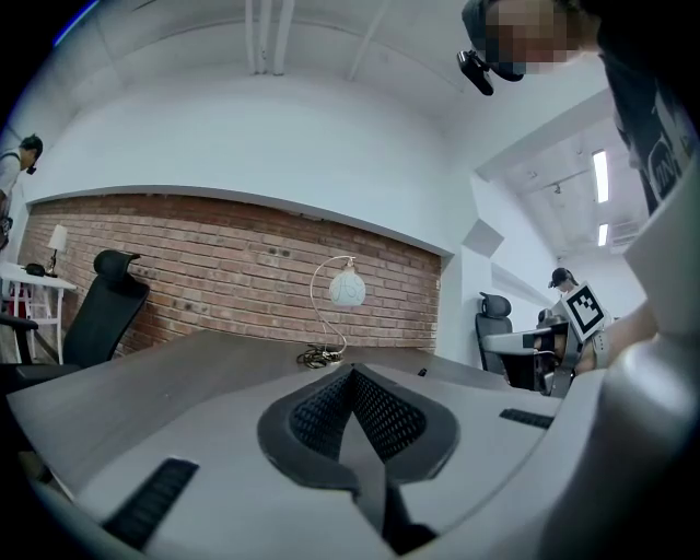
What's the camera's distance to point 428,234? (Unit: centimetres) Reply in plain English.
The estimated depth of point 428,234 from the camera is 100.3 cm.

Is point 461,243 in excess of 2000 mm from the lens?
No

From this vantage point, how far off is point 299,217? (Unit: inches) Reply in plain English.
Point 299,217 lies at roughly 34.5 in from the camera.

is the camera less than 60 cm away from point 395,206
No

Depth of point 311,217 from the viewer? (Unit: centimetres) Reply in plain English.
In this image, the depth of point 311,217 is roughly 89.8 cm.

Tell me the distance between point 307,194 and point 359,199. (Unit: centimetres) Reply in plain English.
From point 307,194 to point 359,199 it is 28.2 cm.

